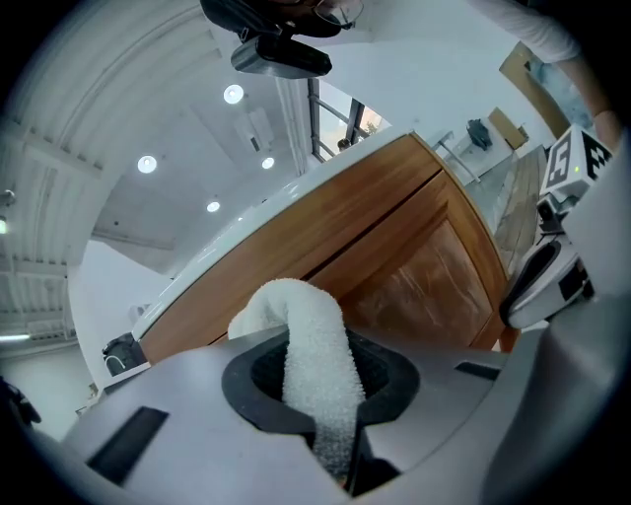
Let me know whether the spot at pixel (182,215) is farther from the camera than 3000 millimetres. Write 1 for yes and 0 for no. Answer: 1
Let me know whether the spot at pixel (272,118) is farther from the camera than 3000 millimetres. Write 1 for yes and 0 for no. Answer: 1
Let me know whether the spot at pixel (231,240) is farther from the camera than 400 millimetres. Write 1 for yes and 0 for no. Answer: 0
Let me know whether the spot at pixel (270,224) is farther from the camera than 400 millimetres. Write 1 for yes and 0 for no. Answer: 0
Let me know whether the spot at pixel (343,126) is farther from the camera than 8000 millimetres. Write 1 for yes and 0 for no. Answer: 0
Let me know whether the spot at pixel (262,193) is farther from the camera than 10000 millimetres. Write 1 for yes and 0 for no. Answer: 0
